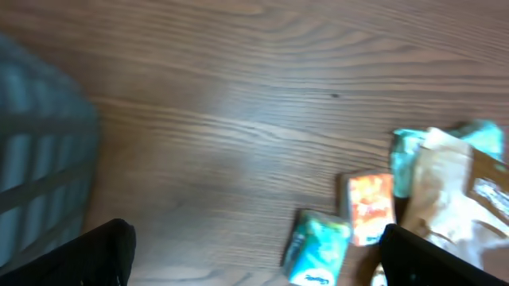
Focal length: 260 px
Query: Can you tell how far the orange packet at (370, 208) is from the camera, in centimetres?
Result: Estimated at 27.2 cm.
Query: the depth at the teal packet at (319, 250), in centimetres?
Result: I'd estimate 25.6 cm.
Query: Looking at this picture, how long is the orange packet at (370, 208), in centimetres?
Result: It's 7.6 cm long.
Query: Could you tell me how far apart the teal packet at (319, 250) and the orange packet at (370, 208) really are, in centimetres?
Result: roughly 7.1 cm
